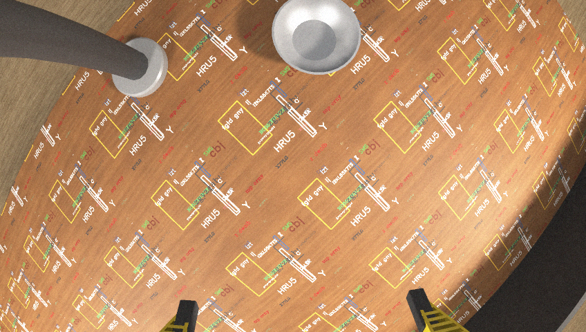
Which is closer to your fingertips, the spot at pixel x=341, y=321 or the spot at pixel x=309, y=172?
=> the spot at pixel x=309, y=172
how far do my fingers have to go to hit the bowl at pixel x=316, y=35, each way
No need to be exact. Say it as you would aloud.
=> right by two inches; up by four inches; forward by fourteen inches
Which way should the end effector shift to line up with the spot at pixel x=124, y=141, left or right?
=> left
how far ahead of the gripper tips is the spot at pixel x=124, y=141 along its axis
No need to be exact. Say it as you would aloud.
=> twelve inches
